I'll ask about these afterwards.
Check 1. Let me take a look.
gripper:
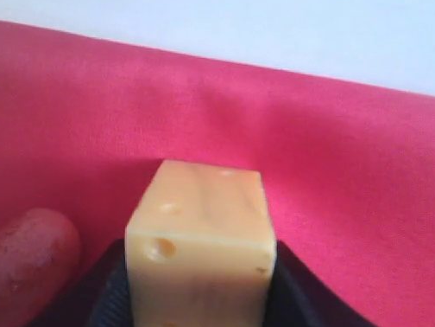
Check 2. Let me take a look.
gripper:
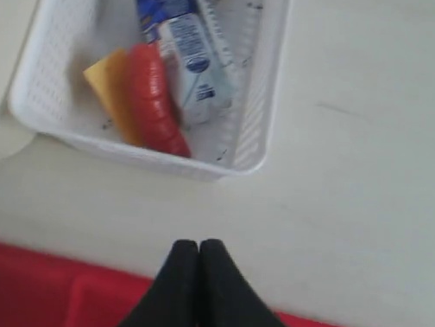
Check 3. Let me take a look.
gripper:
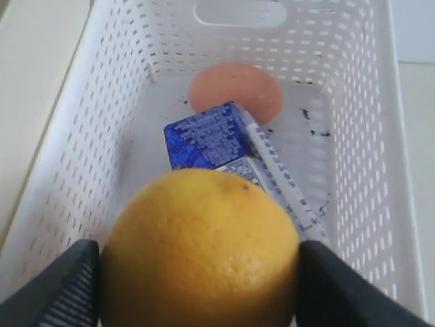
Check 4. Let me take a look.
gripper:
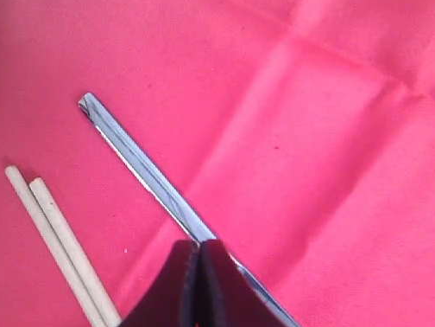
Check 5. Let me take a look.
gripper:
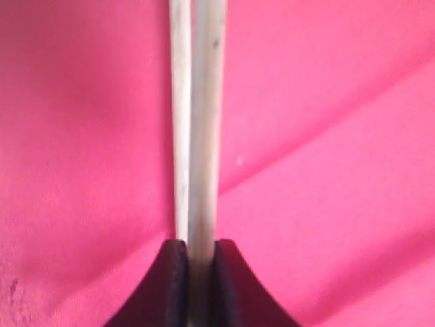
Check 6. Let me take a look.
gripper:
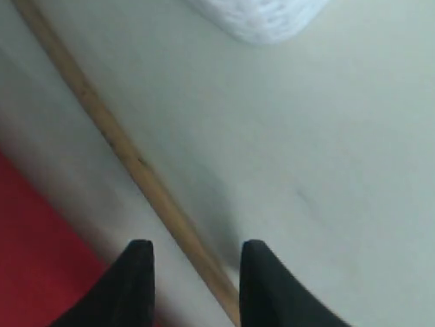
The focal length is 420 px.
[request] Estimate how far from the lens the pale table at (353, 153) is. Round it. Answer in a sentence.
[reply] It's roughly 13cm from the lens.
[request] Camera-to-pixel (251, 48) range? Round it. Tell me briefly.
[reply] Close to 14cm.
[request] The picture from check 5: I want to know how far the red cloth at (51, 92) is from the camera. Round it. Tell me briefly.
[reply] About 15cm from the camera.
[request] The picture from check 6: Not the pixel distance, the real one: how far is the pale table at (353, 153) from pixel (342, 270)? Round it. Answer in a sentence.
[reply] My estimate is 4cm.
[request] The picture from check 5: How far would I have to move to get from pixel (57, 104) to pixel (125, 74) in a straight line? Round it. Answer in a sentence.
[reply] My estimate is 3cm.
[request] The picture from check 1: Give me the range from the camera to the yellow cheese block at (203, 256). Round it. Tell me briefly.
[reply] Around 9cm.
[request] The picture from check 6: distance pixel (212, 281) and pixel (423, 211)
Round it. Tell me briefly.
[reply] Around 7cm, point to point.
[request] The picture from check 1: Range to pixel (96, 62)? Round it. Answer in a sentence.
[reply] It's roughly 14cm from the lens.
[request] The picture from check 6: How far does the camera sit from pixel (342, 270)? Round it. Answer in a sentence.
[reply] It's 13cm away.
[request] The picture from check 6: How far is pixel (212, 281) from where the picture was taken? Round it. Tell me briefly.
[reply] About 14cm from the camera.
